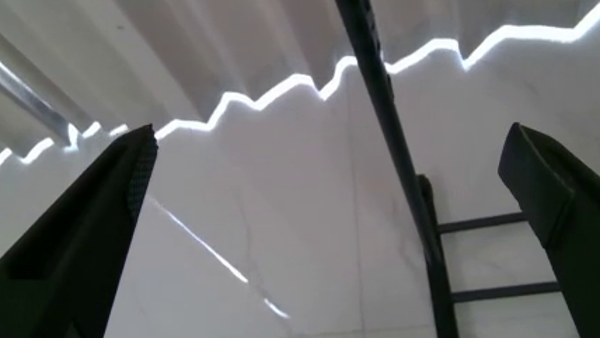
Prompt: What's the distance from my viewpoint to point <296, 199>? I need it in millimetres. Leave out the unit.
Response: 1016

Prompt: Find the difference in distance from the camera, point <2, 156> versus point <471, 68>. I need it in millimetres. Leave out the unit.
Response: 376

Prompt: how far away is point <471, 68> from point <398, 32>
I need it in millimetres. Leave out the unit.
Response: 184

Prompt: What's the camera depth reading for point <91, 52>? I need it in millimetres. Leave out the unit.
Response: 1086

Prompt: For the log: distance between point <296, 199> and point <2, 156>? I need it in millimetres. Leave out the unit.
Response: 1021

Prompt: In the actual world, point <314, 185> is how far from point <195, 284>? I need it in millimetres. Leave out the unit.
Response: 333

Prompt: What's the camera depth reading for point <314, 185>? I need it in millimetres. Leave out the unit.
Response: 1018

